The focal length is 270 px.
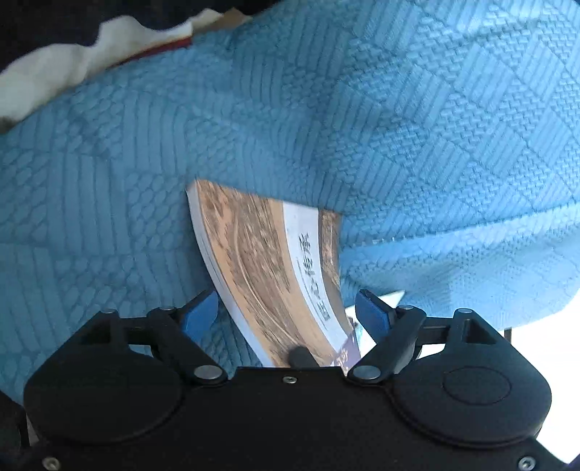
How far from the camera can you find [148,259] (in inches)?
7.68

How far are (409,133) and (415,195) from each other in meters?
0.083

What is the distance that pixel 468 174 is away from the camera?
279 millimetres

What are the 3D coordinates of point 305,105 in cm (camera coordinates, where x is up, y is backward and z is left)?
(15.5, -31.1, -2.3)

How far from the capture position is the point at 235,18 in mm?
244

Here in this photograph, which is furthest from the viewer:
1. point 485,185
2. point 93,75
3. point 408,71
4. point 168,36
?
point 485,185

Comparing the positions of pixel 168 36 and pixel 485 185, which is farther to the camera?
pixel 485 185

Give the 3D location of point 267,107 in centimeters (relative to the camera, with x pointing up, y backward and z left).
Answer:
(15.1, -30.9, 2.4)

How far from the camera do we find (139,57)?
182 mm

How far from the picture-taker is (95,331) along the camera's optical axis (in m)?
0.073

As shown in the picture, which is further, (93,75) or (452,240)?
(452,240)

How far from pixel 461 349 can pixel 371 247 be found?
333mm

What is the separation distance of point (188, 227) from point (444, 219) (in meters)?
0.309

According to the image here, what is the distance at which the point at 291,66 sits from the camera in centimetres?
27.7

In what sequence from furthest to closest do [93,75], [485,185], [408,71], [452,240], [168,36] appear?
[452,240]
[485,185]
[408,71]
[168,36]
[93,75]

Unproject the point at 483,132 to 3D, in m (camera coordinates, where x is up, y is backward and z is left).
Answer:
(0.116, -0.244, -0.232)

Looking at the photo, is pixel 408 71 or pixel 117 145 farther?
pixel 408 71

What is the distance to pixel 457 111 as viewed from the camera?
24.5 centimetres

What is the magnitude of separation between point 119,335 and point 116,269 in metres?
0.123

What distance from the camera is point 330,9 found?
0.697 ft

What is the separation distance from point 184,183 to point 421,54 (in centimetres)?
27.7

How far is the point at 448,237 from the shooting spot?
0.324 m

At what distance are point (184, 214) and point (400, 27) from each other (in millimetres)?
288
